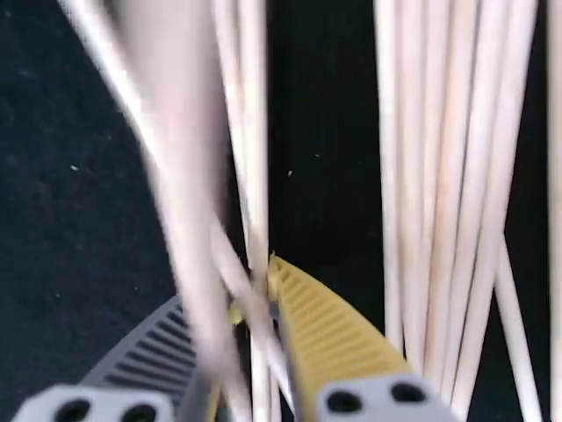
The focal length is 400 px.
Question: How far is it from the chopsticks at 439,175 over to point 126,219? In millimeters, please. Answer in a sentence.
Answer: Point 126,219 lies at a distance from the chopsticks at 439,175 of about 103mm.

Question: Let me know the depth of the chopsticks at 439,175. In millimeters, please. Answer in a sentence.
Answer: Seen from the camera, the chopsticks at 439,175 lie at a depth of 137mm.

Question: Compared with point 126,219, is point 64,402 closer to the camera? Answer yes or no.
Answer: yes

Question: What's the z-distance of point 387,260 from the camera? In millimeters, please. Answer in a sentence.
Answer: In camera coordinates, point 387,260 has a depth of 121mm.

Question: Estimate the distance from the camera to point 96,66. In millimeters, please. Answer in a sentence.
Answer: Point 96,66 has a depth from the camera of 115mm.

